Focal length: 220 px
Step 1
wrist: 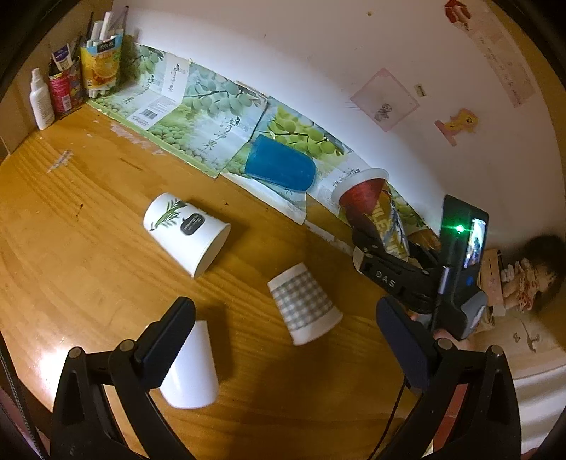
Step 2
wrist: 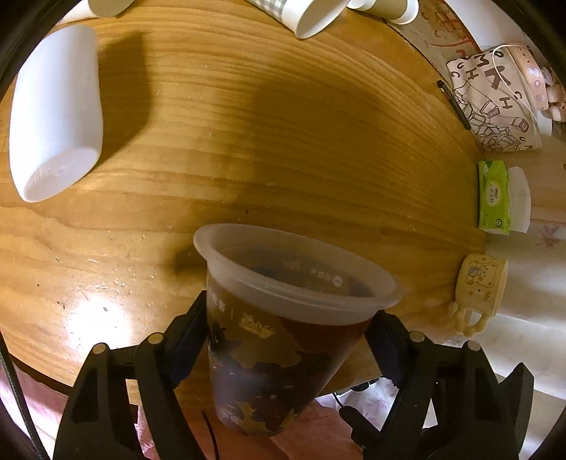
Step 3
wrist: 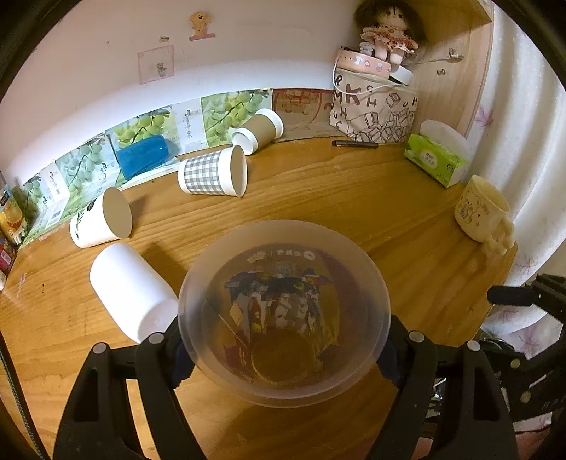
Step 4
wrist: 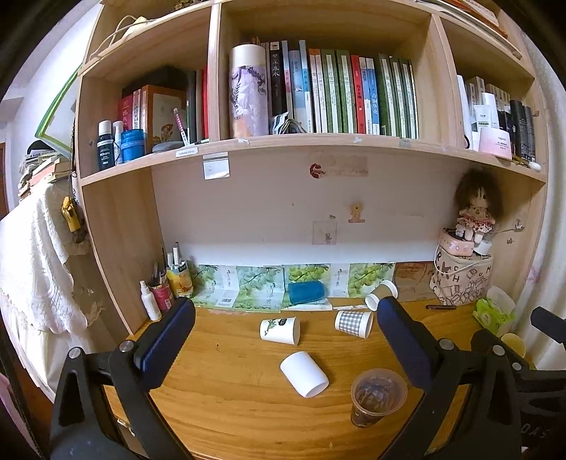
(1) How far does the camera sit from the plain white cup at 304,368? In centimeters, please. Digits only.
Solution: 35.8
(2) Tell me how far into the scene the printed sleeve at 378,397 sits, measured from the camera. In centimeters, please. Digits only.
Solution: 27.9
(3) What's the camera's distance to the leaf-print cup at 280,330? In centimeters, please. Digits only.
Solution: 46.4
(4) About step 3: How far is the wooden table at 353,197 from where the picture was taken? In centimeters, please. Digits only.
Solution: 30.7
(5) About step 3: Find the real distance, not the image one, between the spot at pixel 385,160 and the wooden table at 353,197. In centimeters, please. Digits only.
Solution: 17.5
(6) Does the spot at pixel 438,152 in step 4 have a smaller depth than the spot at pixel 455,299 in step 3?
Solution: No.
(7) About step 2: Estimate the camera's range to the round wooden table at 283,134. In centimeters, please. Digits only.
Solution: 13.0
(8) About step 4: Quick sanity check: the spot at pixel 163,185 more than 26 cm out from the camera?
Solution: Yes.
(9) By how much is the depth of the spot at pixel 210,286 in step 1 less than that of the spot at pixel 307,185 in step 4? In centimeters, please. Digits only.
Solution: 33.3
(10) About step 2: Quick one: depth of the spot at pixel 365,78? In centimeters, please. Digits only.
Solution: 15.3
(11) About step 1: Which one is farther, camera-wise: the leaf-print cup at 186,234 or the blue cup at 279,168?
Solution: blue cup
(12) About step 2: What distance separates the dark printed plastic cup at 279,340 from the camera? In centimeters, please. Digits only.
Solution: 6.2
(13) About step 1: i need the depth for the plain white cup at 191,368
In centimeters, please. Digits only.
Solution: 16.1
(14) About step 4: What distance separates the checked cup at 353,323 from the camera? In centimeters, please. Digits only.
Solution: 46.7
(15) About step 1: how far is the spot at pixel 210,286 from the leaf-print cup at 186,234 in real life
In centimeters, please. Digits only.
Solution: 8.1
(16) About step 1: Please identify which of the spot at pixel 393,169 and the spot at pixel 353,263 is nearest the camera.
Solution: spot at pixel 393,169
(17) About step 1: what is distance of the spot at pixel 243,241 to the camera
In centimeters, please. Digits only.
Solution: 28.9
